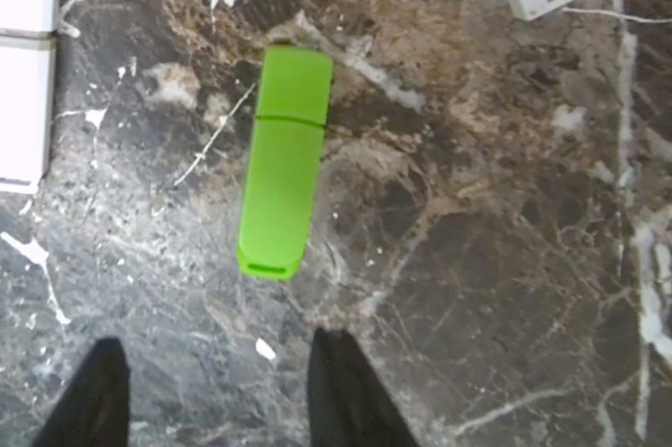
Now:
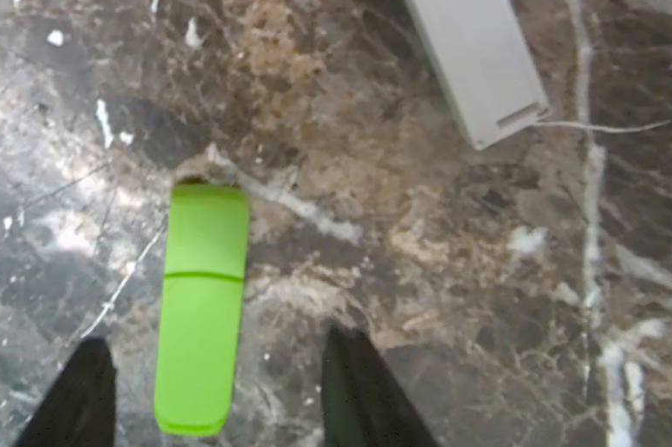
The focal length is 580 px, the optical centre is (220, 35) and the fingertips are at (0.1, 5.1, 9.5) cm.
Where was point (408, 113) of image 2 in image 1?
out of view
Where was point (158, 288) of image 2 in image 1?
[246, 139]
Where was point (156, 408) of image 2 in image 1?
[238, 253]
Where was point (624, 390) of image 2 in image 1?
[654, 272]
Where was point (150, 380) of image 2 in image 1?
[232, 229]
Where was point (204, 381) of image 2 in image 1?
[285, 220]
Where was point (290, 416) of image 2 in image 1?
[352, 276]
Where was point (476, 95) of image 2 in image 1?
out of view
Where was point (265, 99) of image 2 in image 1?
out of view
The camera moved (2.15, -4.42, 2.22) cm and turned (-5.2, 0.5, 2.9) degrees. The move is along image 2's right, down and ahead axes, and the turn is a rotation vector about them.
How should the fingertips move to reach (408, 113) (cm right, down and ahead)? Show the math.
Match in image 1: out of view, so can't triangulate
Depth ~ 13.1 cm
Right of the camera ~ 4.2 cm
Down from the camera ~ 1.6 cm
Offset = (right, down, depth) - fingertips = (4.2, 1.6, 13.1) - (0.1, 5.1, 9.5) = (4.1, -3.5, 3.6) cm
Between the fingers? no
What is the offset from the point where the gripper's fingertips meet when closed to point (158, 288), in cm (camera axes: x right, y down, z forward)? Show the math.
Match in image 1: (246, 139)
Lens distortion: small
With the camera's turn undone = (246, 139) rotated by (5.2, -0.5, -2.9) degrees = (244, 84)
Shift in y = 84 - 288 = -204 px
Pixels from centre = 84 - 35 = 49 px
Depth = (focal length * move down - pixels from centre * move ahead) / shift = (580 * (-4.42) - 49 * 2.22) / (-204) = (-2563.6 - 108.78) / (-204) = -2672.38 / (-204) = 13.1 cm
Right of the camera ~ -1.4 cm
Down from the camera ~ 5.3 cm
Offset = (right, down, depth) - fingertips = (-1.4, 5.3, 13.1) - (0.1, 5.1, 9.5) = (-1.5, 0.2, 3.6) cm
Between the fingers? no
